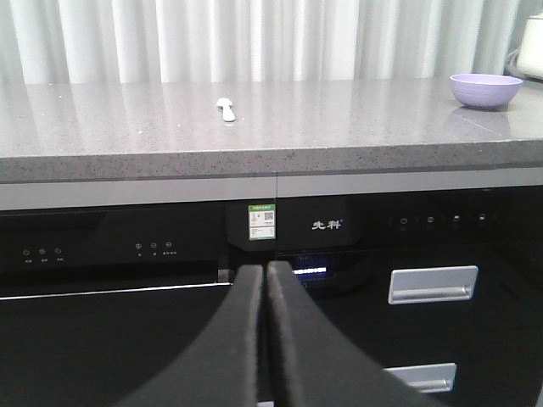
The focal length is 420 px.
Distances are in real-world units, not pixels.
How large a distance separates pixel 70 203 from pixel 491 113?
0.789 m

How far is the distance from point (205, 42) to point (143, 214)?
708 millimetres

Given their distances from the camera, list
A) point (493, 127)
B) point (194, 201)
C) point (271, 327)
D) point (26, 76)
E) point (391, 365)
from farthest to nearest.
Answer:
point (26, 76)
point (391, 365)
point (493, 127)
point (194, 201)
point (271, 327)

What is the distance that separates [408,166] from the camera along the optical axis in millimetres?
671

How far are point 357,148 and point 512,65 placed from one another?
35.42 inches

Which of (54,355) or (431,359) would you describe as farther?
(431,359)

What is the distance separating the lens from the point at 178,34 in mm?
1199

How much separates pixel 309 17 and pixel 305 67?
5.33 inches

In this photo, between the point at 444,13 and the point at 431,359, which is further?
the point at 444,13

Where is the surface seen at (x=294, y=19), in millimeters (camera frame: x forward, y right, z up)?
(1191, 96, 471)

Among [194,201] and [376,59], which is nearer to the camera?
[194,201]

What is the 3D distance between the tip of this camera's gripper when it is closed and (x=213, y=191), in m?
0.555

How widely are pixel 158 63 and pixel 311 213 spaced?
74.6 centimetres

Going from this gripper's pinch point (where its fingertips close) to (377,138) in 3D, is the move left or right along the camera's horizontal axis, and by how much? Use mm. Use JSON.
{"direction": "right", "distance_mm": 191}

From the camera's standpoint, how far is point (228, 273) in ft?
2.386

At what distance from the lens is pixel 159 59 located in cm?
119.9

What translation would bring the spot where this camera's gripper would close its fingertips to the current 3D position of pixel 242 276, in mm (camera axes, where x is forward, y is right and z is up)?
(-13, -5, 7)

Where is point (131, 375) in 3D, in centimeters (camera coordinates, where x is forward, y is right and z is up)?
(78.8, -24.1, -35.3)

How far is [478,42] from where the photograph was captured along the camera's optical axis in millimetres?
1283

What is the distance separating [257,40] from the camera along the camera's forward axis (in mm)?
1193

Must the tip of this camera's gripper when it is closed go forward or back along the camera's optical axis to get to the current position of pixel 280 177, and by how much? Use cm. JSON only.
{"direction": "forward", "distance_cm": 55.0}

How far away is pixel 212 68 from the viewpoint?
1.211m

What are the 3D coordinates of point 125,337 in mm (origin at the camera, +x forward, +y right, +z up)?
(751, -239, -271)

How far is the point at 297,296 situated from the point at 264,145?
0.570m

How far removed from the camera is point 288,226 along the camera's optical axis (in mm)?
710

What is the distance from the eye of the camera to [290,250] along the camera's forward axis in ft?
2.389

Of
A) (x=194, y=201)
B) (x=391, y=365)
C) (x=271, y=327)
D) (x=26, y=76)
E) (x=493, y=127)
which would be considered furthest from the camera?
(x=26, y=76)
